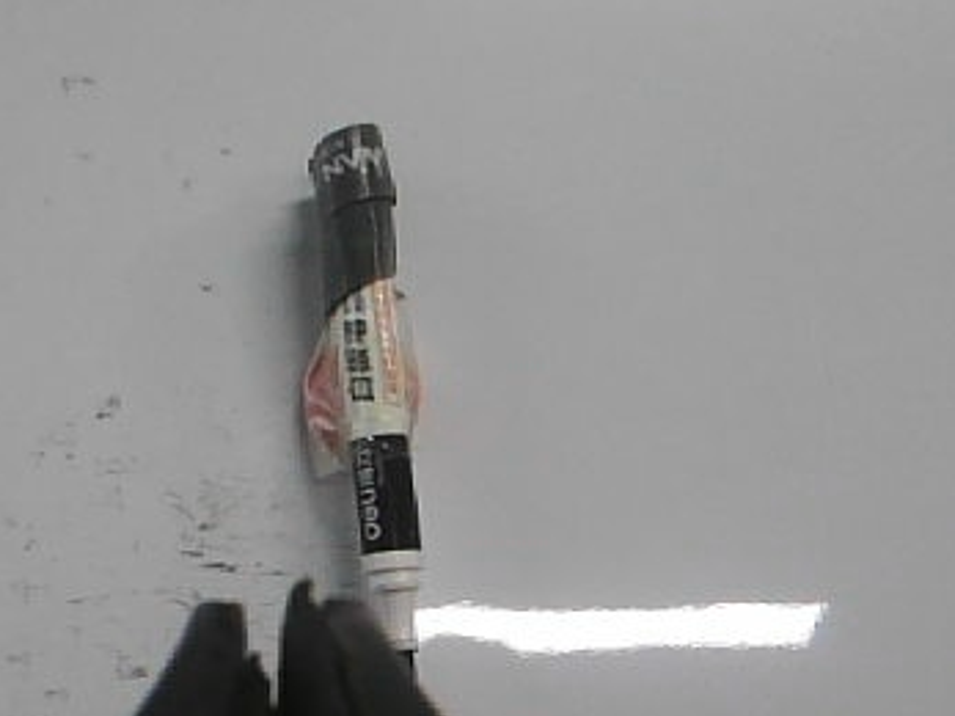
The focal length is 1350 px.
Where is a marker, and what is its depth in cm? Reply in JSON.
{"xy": [361, 384], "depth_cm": 32.6}
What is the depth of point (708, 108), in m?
0.368
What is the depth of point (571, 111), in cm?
36.8
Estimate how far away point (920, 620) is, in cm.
33.9
